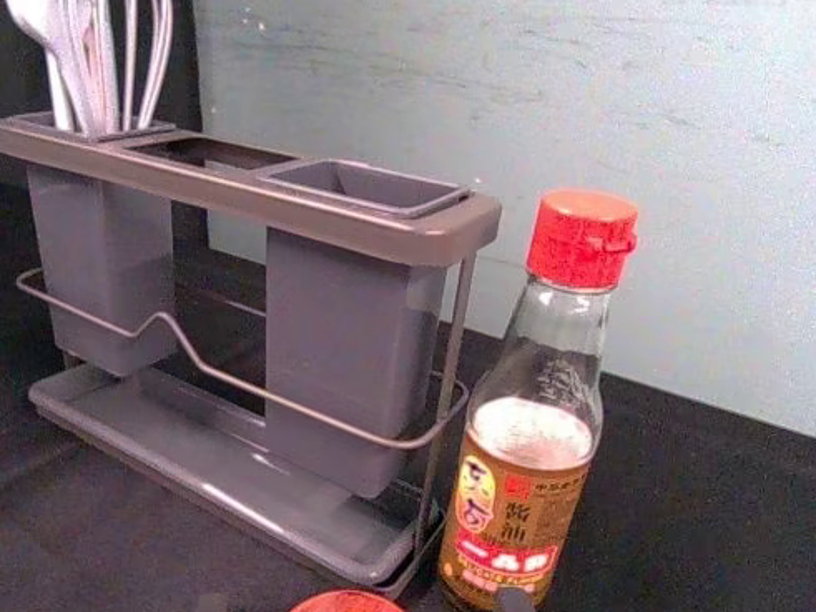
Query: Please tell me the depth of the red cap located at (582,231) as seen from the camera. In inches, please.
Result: 7.5 in
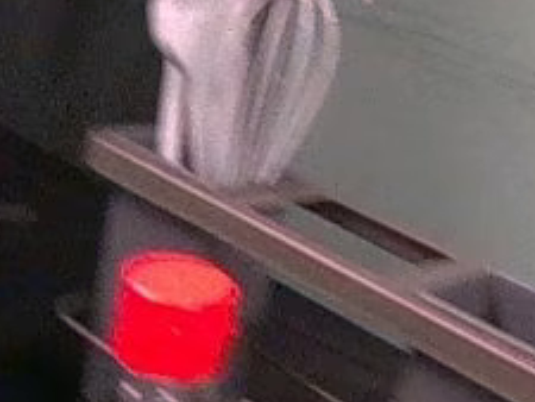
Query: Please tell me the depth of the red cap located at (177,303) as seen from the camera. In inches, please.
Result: 8.9 in
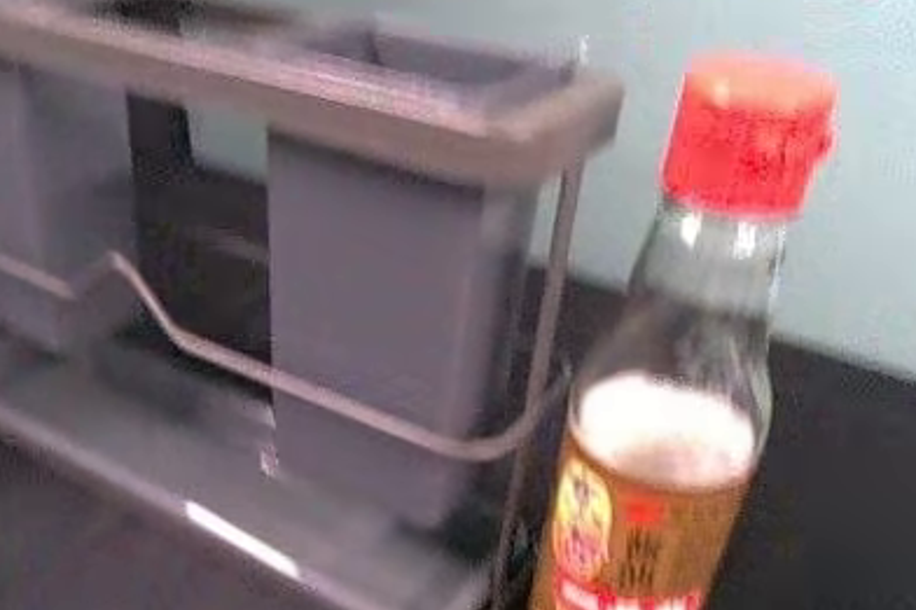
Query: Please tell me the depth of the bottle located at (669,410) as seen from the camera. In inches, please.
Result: 8.3 in
